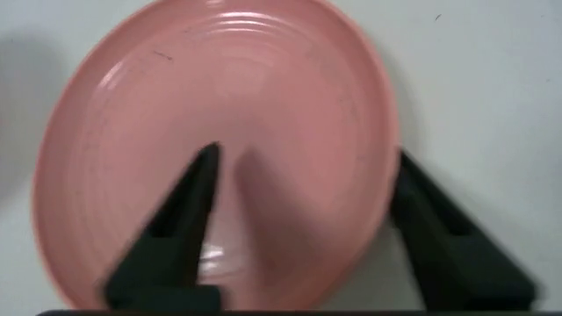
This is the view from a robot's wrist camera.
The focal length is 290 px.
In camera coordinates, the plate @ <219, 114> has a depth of 14.9 centimetres.
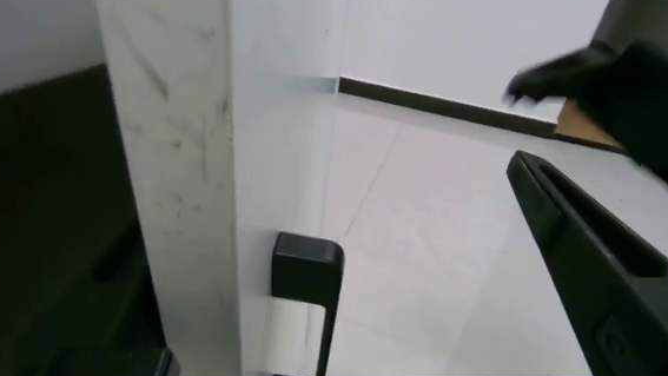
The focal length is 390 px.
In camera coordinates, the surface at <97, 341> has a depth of 6.6 centimetres.
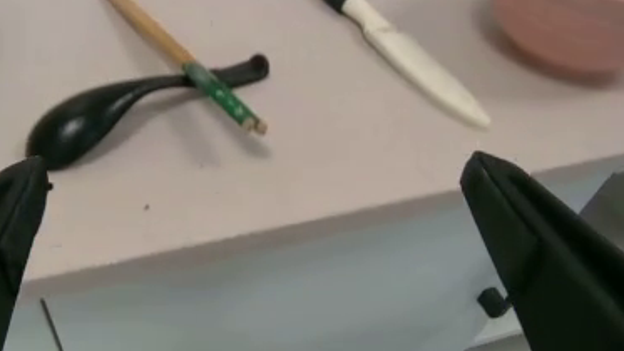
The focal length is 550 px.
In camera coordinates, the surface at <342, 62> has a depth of 38.9 centimetres.
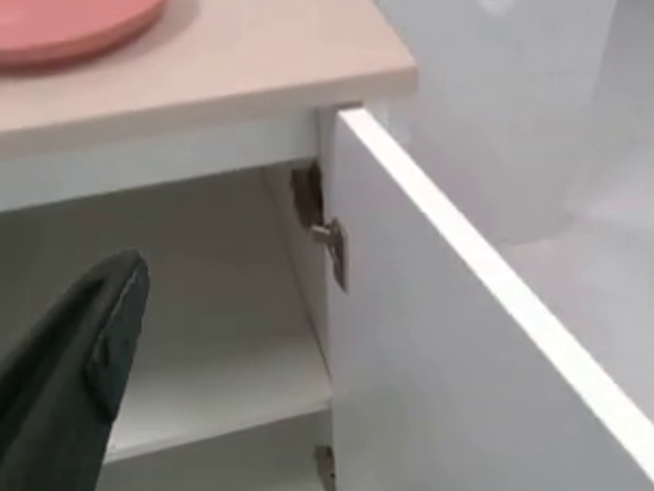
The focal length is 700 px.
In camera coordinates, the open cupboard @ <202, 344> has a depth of 69.3 centimetres.
